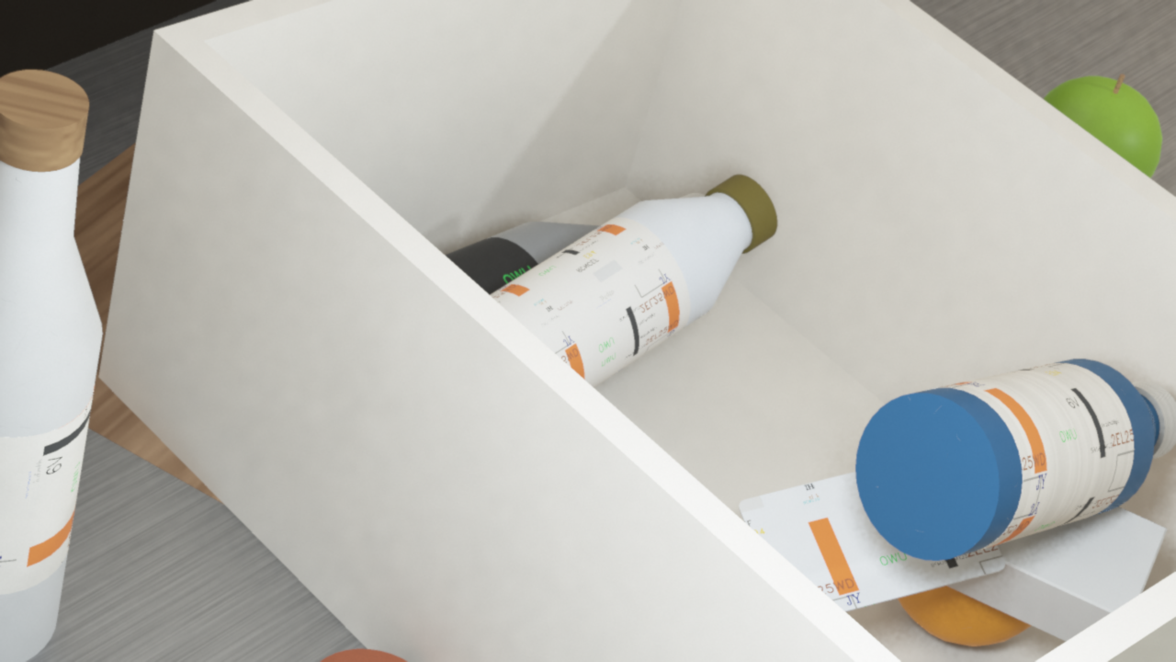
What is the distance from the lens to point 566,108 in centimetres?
121.1

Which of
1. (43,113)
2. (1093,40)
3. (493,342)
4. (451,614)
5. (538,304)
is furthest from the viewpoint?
(1093,40)

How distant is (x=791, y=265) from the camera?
122.6 centimetres

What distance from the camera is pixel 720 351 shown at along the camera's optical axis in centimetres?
121.3

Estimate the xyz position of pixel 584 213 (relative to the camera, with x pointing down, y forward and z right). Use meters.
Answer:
(-0.053, 1.266, -0.001)

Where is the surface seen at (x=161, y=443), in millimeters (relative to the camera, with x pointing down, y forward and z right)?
(44, 1094, -167)

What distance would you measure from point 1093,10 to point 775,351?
39.7 centimetres

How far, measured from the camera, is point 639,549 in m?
0.902

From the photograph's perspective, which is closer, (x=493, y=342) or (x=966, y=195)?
(x=493, y=342)

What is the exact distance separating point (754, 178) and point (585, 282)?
174mm

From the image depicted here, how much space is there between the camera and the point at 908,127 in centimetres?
115.1

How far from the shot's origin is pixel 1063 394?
97.5cm

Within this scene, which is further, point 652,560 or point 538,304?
point 538,304

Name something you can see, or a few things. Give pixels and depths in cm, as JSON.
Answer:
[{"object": "bottle", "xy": [1009, 455], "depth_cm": 93.2}]

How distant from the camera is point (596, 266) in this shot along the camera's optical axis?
1081 millimetres

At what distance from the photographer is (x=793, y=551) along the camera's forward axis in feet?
3.324

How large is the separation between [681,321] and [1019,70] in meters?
0.418

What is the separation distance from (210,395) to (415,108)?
6.07 inches
